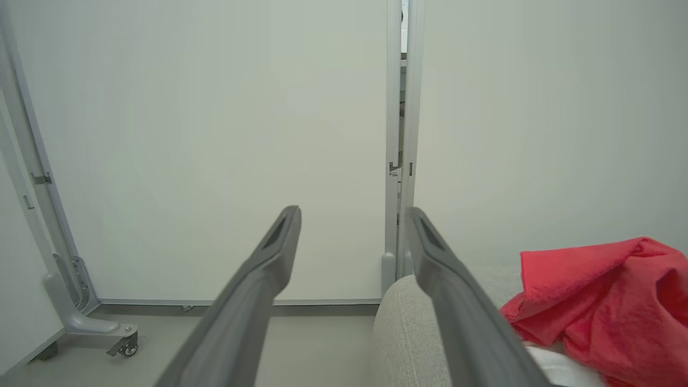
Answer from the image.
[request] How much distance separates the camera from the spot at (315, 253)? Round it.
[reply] 77 cm
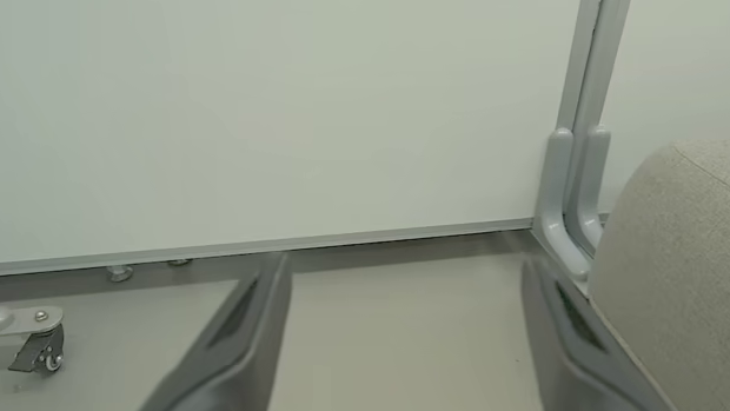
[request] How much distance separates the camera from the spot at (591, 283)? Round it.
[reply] 71 cm
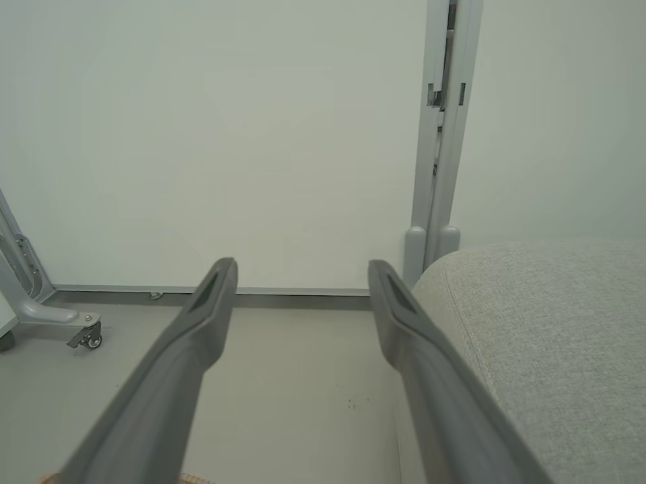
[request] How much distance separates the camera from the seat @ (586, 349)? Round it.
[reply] 25 cm
